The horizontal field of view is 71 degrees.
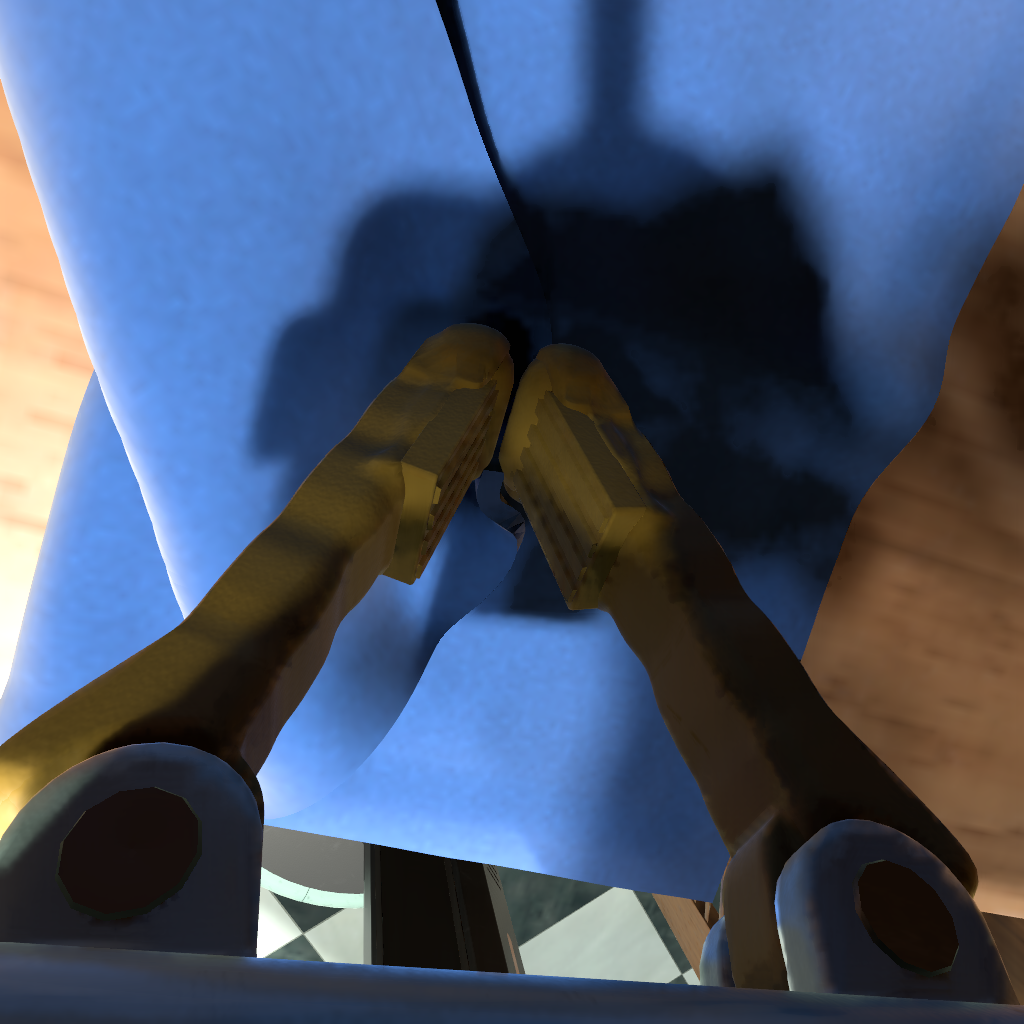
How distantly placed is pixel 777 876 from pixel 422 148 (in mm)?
117

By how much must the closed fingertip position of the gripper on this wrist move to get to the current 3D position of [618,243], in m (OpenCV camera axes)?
(0.022, -0.032, 0.009)

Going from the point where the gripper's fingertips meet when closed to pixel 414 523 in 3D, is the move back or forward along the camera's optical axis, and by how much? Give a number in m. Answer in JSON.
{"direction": "back", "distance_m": 0.034}

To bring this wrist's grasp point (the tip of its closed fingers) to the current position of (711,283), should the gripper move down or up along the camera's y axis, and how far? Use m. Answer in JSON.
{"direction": "up", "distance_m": 0.026}

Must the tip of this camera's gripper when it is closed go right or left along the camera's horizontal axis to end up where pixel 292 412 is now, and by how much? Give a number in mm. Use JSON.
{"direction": "left", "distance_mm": 35}

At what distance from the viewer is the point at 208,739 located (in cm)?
6.3

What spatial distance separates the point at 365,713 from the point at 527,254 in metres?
0.09

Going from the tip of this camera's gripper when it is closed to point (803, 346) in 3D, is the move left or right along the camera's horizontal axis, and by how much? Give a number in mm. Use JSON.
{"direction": "right", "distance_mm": 62}

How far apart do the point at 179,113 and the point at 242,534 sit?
62 mm

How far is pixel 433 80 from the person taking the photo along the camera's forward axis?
0.388 feet

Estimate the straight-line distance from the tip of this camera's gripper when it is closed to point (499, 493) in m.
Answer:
0.02

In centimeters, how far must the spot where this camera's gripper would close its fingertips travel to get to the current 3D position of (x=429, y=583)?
3.9

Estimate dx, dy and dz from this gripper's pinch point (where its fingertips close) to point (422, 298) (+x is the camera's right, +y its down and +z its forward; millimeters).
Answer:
(-15, -18, -4)

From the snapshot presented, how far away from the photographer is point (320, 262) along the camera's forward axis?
11.6 centimetres

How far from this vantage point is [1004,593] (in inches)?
7.18

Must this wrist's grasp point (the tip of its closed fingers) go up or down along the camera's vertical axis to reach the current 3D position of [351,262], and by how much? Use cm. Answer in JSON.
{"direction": "up", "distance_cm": 2.1}

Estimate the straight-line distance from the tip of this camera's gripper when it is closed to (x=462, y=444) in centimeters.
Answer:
3.2

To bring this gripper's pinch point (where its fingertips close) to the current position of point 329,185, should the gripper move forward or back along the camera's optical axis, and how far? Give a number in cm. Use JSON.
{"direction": "back", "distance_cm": 2.0}

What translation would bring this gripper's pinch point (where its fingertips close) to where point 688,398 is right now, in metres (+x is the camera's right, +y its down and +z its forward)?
(0.038, -0.003, 0.017)

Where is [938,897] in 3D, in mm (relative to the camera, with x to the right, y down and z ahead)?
(38, 35, 65)
